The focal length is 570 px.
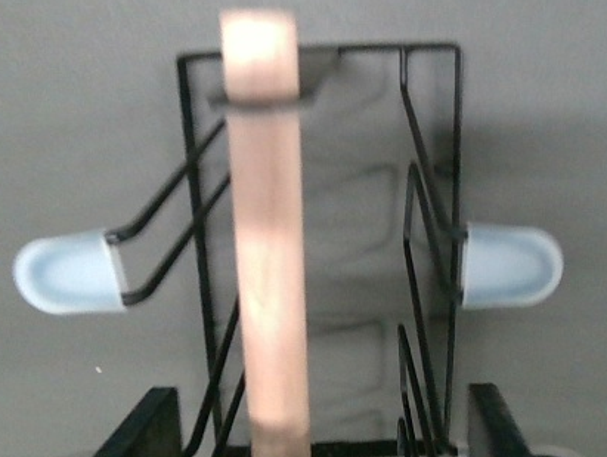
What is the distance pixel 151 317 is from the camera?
320 millimetres

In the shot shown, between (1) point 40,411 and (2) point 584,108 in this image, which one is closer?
(2) point 584,108

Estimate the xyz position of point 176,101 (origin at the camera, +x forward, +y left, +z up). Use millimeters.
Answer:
(282, 60, 62)

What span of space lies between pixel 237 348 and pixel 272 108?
0.770ft

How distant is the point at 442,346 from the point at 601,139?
13.7cm

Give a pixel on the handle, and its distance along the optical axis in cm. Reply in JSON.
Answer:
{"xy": [266, 253], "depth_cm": 11.4}

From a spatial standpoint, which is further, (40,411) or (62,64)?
(40,411)

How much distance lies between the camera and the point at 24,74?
0.935 feet

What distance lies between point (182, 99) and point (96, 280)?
15.9 centimetres

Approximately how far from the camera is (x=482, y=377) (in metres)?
0.315

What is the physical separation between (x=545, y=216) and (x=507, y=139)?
0.046 m

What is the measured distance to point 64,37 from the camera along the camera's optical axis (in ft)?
0.911

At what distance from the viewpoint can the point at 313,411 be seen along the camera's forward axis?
0.331 metres

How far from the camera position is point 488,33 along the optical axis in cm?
25.9

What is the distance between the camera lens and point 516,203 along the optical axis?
0.283 m

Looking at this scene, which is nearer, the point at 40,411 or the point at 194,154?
the point at 194,154

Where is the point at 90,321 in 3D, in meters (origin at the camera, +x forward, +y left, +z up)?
(0.324, 0.114, -0.050)

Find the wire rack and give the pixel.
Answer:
(429, 222)

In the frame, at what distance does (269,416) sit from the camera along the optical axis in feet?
0.414
